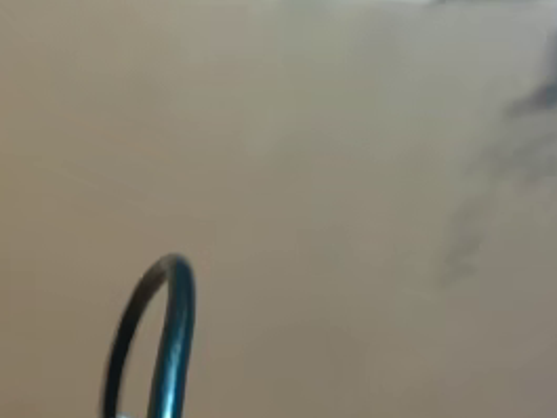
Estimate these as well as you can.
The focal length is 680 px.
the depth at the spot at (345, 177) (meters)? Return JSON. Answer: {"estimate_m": 0.623}
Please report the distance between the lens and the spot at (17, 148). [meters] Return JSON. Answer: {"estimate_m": 0.726}
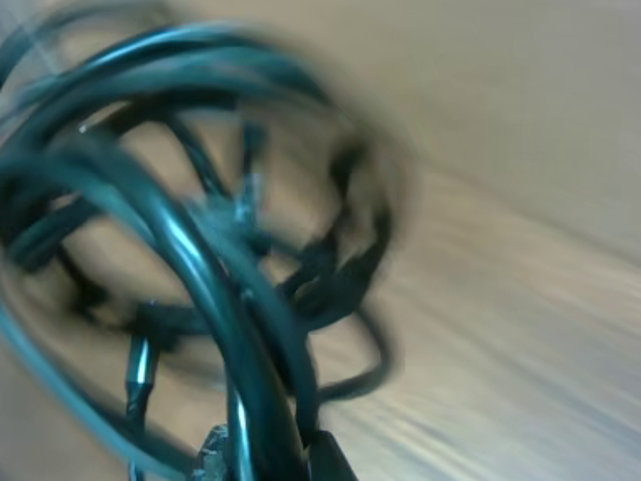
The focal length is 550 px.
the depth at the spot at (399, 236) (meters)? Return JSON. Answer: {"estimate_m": 0.572}
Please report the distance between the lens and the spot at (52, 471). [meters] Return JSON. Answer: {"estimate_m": 0.420}
